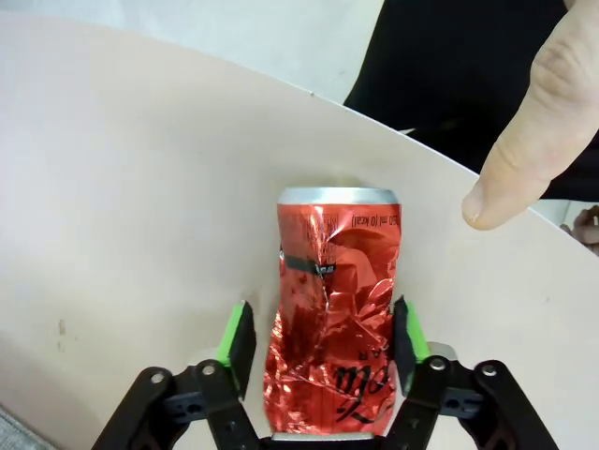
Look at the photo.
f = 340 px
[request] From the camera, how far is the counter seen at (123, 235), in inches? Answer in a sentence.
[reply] That's 6.1 inches.
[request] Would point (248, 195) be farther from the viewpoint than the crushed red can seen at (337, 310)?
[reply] yes
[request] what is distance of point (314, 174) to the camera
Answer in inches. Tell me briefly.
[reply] 6.4 inches, roughly.
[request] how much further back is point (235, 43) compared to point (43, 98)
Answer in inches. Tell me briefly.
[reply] 34.8 inches more distance.
